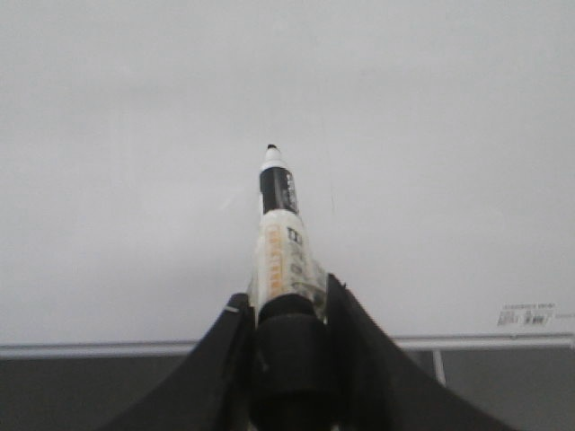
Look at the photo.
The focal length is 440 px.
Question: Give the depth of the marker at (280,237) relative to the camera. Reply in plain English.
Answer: Around 12.9 centimetres.

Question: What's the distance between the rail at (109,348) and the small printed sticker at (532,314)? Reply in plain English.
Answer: About 39.8 centimetres, straight-line.

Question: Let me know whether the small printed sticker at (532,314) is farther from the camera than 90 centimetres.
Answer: No

